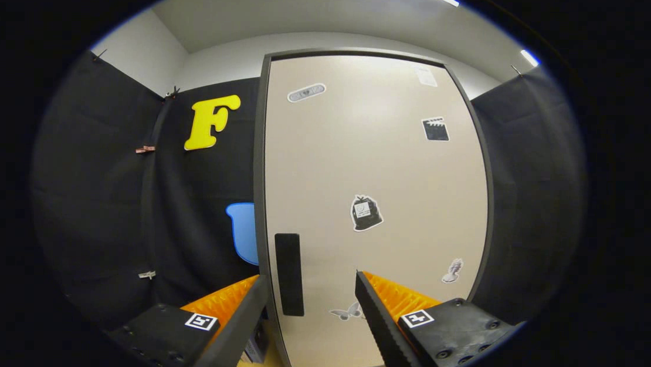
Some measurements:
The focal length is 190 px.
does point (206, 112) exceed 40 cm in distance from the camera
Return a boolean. True
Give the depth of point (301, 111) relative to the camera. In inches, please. ~9.7 in
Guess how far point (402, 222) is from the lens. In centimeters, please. ~23.3 cm
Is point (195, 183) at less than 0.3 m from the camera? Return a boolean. False
